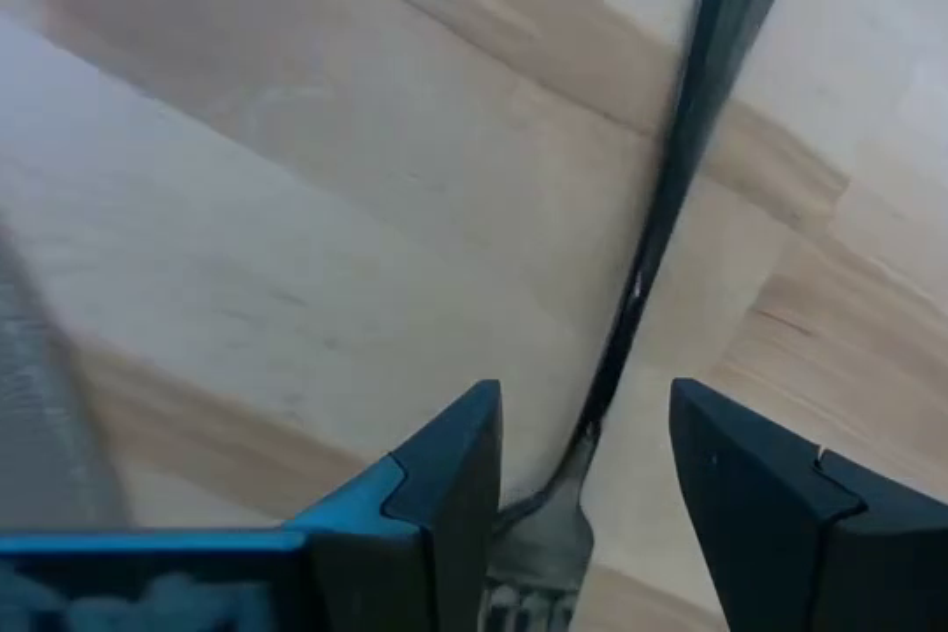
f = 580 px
The TCP reaches the dark fork after a tool-frame translation of one centimetre to the left, five centimetres down and two centimetres forward.
